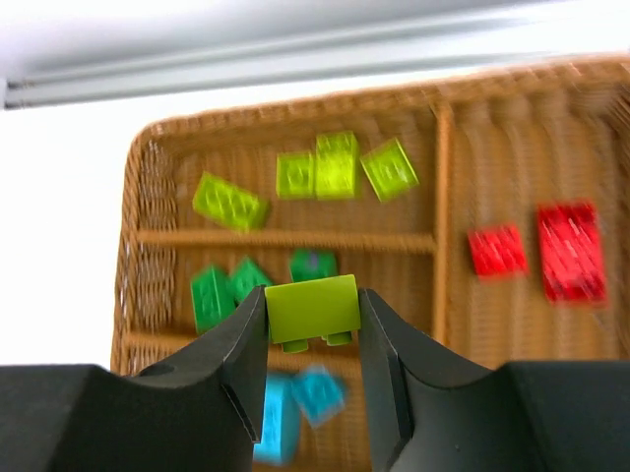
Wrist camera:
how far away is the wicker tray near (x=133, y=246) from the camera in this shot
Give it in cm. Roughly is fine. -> Looks like 33 centimetres.
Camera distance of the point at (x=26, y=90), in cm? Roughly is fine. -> The point at (x=26, y=90) sits about 49 centimetres away.
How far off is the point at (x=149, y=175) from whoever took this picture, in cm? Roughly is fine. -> The point at (x=149, y=175) sits about 35 centimetres away.
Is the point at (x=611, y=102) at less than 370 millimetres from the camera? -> yes
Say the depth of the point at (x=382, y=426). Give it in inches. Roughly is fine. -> 4 inches.
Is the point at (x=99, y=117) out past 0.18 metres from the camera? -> yes
